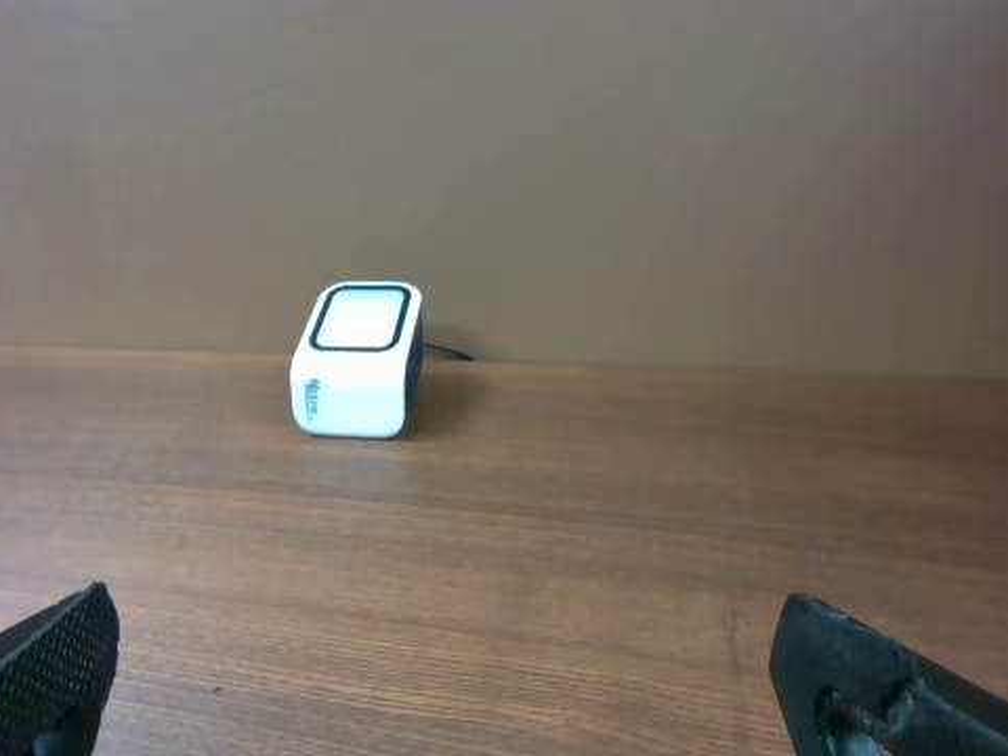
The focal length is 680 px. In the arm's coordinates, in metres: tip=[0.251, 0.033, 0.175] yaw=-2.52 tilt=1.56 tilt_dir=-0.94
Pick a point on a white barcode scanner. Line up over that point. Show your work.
White barcode scanner: at (360, 347)
Where the gripper would land: below the picture
Offset right in the picture: about -0.075 m
Offset up in the picture: about 0.410 m
Picture right, in the arm's axes = (cos(yaw), sin(yaw)) = (cos(-2.52), sin(-2.52)) = (-0.813, -0.582)
Picture up, in the arm's axes = (-sin(yaw), cos(yaw)) = (0.582, -0.813)
Move = offset right * picture right + offset up * picture up = -0.075 * (-0.813, -0.582) + 0.410 * (0.582, -0.813) = (0.300, -0.290) m
Goal = tip + move = (0.251, 0.033) + (0.300, -0.290) = (0.551, -0.257) m
Length of the move = sqrt(0.300^2 + (-0.290)^2) = 0.417 m
Lined up before the move (within 0.02 m)? 0.417 >= 0.02, so no
